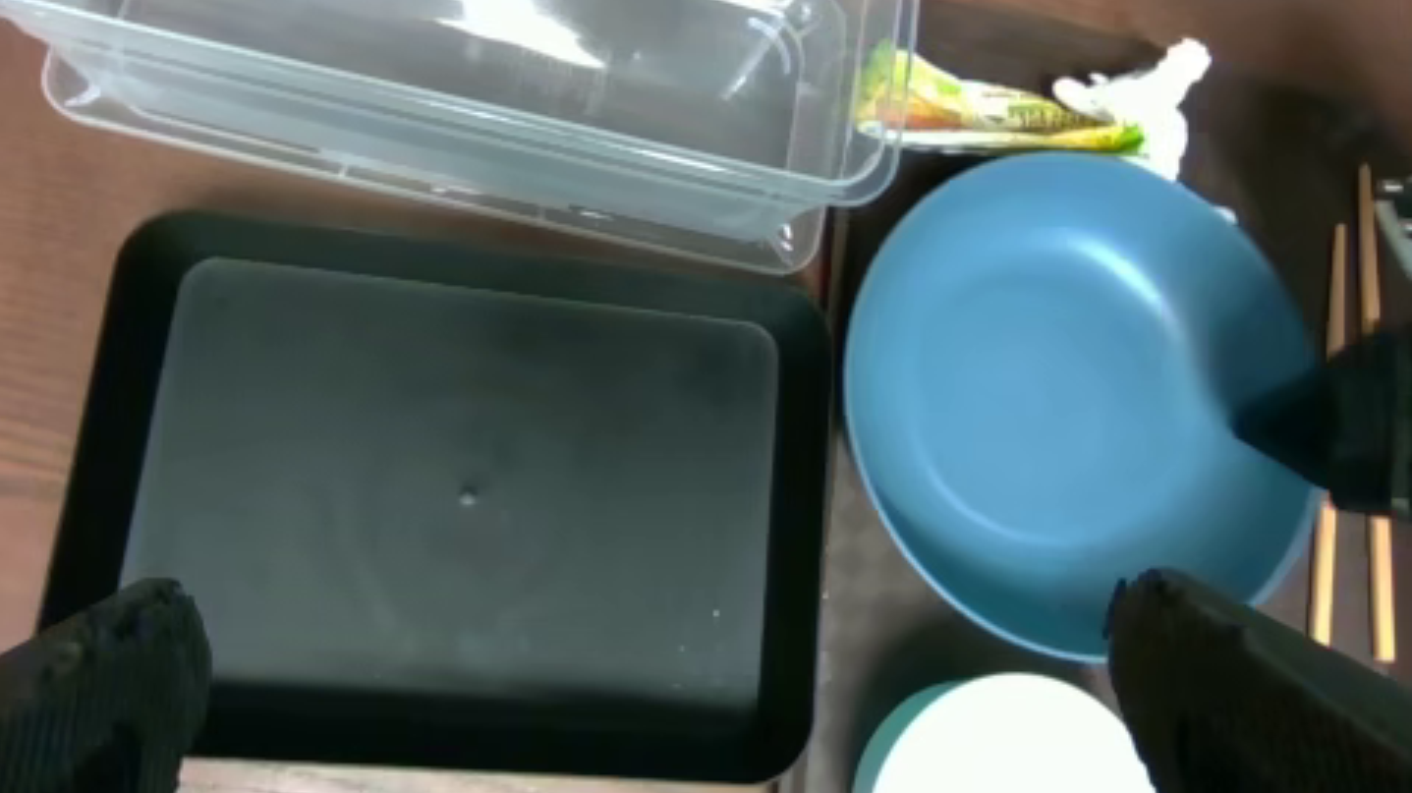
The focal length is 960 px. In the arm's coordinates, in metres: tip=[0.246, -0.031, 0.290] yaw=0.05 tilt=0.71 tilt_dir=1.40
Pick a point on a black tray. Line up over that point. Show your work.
Black tray: pixel (455, 458)
Spot straight below the gripper: (501, 540)
Offset right in the picture ≈ -0.019 m
Offset up in the picture ≈ 0.031 m
Picture right, in the arm's axes = (cos(yaw), sin(yaw)) = (cos(0.05), sin(0.05)) = (0.999, 0.050)
Picture up, in the arm's axes = (-sin(yaw), cos(yaw)) = (-0.050, 0.999)
Move = offset right * picture right + offset up * picture up = -0.019 * (0.999, 0.050) + 0.031 * (-0.050, 0.999) = (-0.021, 0.030) m
New position = tip + move = (0.246, -0.031) + (-0.021, 0.030) = (0.225, -0.001) m
Distance to move = sqrt((-0.021)^2 + 0.030^2) = 0.037 m
Already lined up (within 0.02 m)? 0.037 >= 0.02, so no
